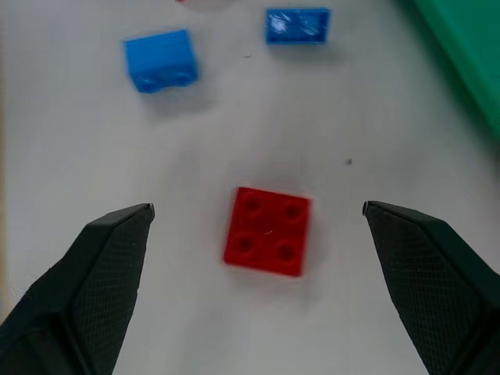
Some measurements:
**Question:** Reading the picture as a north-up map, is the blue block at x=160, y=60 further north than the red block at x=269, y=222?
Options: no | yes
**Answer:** yes

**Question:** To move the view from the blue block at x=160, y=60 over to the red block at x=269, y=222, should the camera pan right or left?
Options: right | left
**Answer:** right

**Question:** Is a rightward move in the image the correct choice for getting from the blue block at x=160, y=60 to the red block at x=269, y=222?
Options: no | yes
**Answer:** yes

